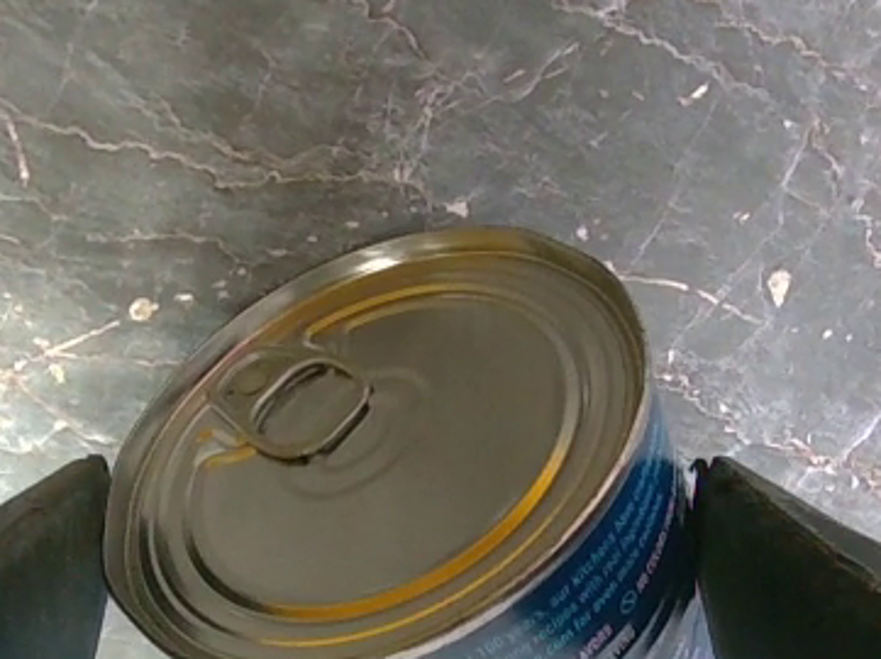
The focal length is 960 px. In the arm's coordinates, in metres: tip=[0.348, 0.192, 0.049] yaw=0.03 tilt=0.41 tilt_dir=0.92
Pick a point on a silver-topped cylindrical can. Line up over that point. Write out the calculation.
Silver-topped cylindrical can: at (401, 499)
Where the gripper would land: (402, 488)
Gap right in the image ≈ -0.004 m
Gap up in the image ≈ 0.012 m
Image right, in the arm's axes = (cos(yaw), sin(yaw)) = (cos(0.03), sin(0.03)) = (1.000, 0.030)
Image up, in the arm's axes = (-sin(yaw), cos(yaw)) = (-0.030, 1.000)
Move = gap right * image right + gap up * image up = -0.004 * (1.000, 0.030) + 0.012 * (-0.030, 1.000) = (-0.004, 0.012) m
Goal = tip + move = (0.348, 0.192) + (-0.004, 0.012) = (0.344, 0.204) m
Distance to move = sqrt((-0.004)^2 + 0.012^2) = 0.013 m
Lined up before the move (within 0.02 m)? 0.013 < 0.02, so yes
